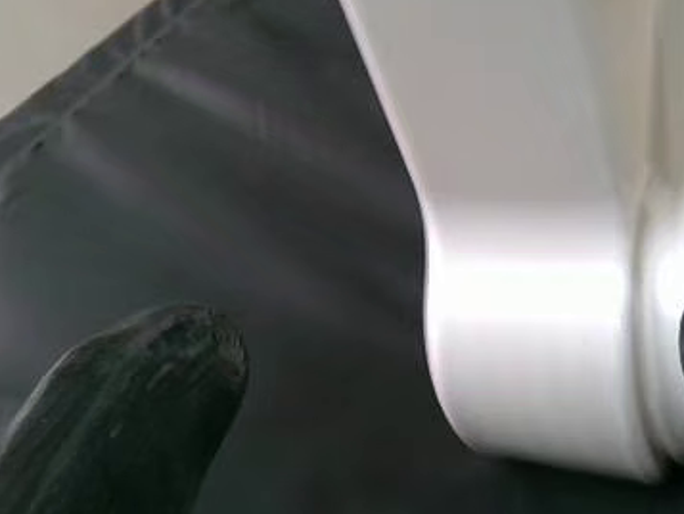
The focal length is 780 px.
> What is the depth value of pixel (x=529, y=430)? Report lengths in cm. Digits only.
12.3
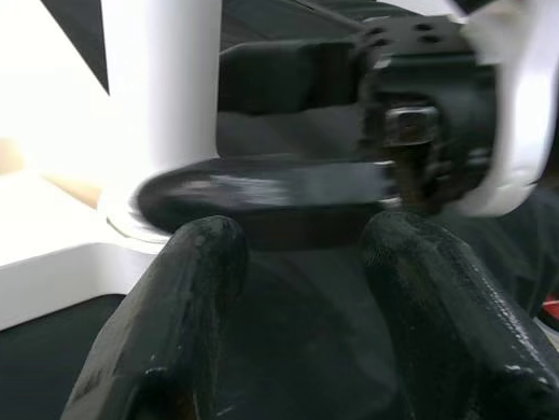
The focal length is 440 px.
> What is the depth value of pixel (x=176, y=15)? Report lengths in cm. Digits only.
11.7
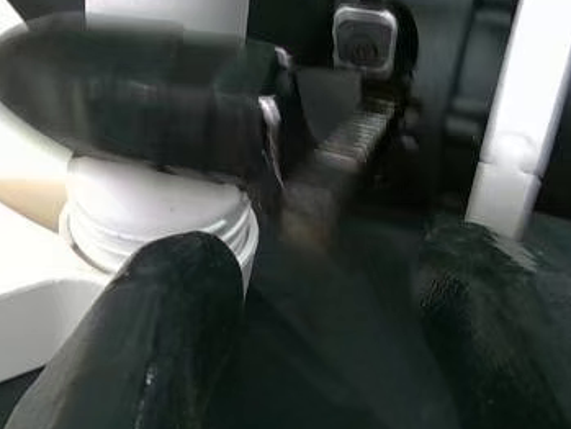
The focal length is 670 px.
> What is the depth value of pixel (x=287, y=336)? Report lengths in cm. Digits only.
19.9
